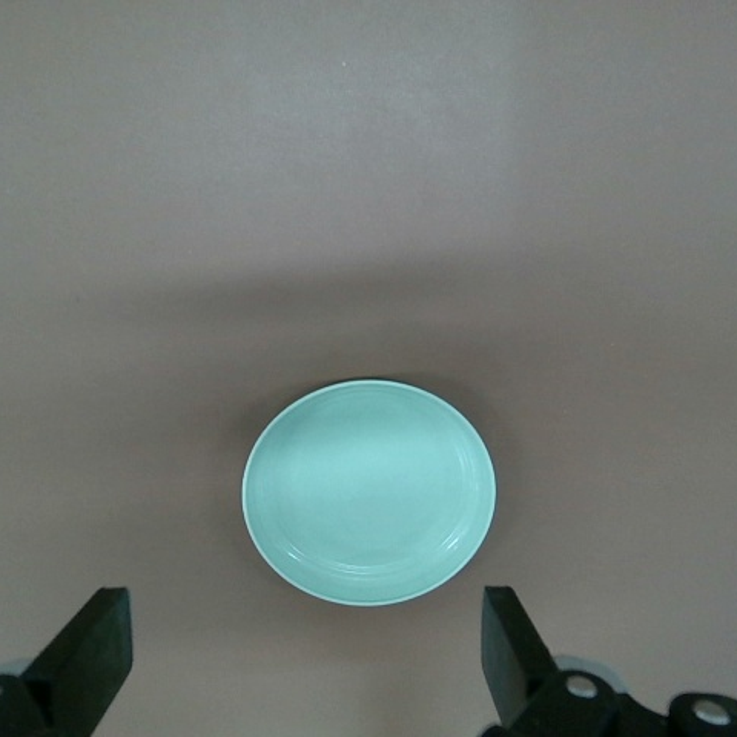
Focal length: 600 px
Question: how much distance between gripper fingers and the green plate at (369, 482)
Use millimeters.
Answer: 321 millimeters

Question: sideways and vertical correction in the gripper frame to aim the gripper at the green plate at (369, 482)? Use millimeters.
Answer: right 29 millimeters; down 53 millimeters

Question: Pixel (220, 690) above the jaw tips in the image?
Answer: no

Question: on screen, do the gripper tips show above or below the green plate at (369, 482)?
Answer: below

